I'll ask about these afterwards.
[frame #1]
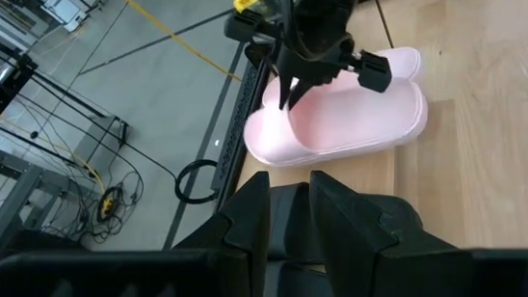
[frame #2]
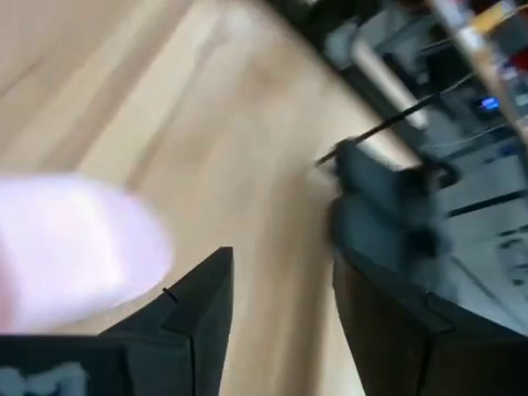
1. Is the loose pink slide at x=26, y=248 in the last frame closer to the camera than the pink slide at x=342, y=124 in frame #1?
yes
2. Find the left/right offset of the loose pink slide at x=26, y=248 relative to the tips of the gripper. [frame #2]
left by 5.1 inches
